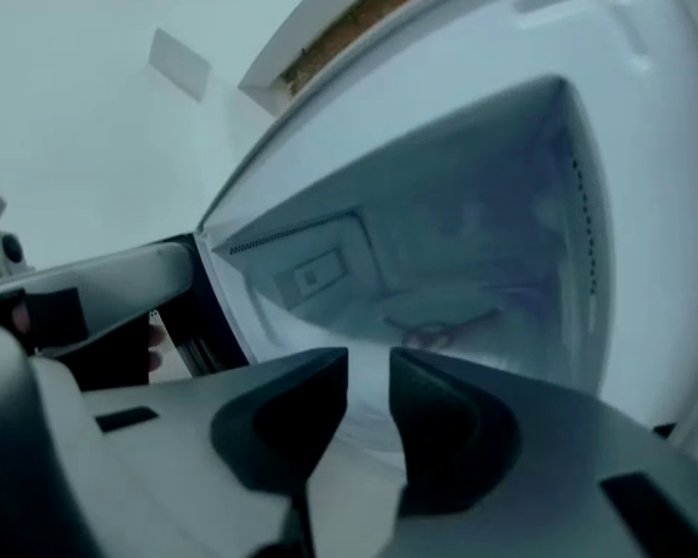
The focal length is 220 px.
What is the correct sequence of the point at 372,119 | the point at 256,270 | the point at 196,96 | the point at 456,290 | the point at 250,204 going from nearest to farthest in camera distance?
1. the point at 372,119
2. the point at 250,204
3. the point at 256,270
4. the point at 456,290
5. the point at 196,96

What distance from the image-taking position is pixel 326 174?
7.7 cm

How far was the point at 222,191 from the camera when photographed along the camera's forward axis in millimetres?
140

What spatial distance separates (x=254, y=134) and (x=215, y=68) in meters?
0.237

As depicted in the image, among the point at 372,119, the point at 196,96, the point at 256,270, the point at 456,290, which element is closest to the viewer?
the point at 372,119

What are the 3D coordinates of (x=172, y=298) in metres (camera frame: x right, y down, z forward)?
(-0.183, 0.026, 0.203)

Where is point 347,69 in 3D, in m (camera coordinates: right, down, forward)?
(-0.002, -0.065, 0.051)

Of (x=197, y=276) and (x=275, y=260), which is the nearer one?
(x=197, y=276)

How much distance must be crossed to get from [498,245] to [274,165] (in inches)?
12.33

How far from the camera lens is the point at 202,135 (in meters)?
0.490

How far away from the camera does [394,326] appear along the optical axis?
0.290 meters

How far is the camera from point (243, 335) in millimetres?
249

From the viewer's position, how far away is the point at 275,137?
85 millimetres

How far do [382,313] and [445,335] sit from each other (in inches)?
4.53

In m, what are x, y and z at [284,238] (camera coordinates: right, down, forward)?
(-0.089, -0.054, 0.295)

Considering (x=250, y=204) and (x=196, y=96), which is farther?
(x=196, y=96)

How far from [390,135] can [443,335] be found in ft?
0.759

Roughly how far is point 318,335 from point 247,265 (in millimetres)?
137

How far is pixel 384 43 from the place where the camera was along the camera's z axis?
41mm

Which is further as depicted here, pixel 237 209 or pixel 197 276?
pixel 197 276

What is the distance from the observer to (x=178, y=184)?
469 millimetres

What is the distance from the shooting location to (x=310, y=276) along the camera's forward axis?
0.344m

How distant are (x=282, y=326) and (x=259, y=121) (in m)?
0.540
